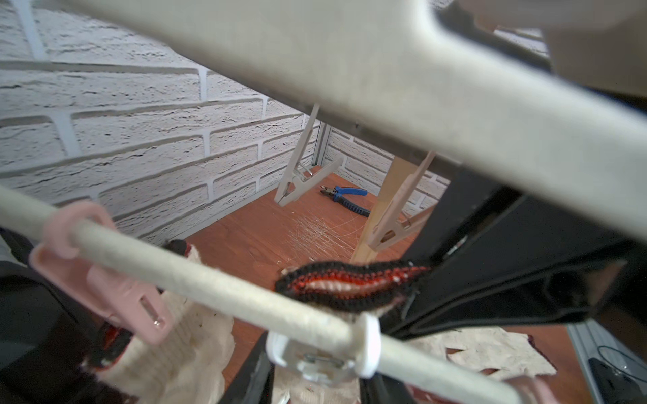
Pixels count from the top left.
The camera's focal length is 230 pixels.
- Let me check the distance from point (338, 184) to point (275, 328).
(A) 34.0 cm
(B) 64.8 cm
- B
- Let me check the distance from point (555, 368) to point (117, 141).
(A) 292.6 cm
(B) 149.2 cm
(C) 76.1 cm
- C
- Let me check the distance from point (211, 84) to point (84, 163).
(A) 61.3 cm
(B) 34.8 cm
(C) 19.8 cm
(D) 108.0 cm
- C
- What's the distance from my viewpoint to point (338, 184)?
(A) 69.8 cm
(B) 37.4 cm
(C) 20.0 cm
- A
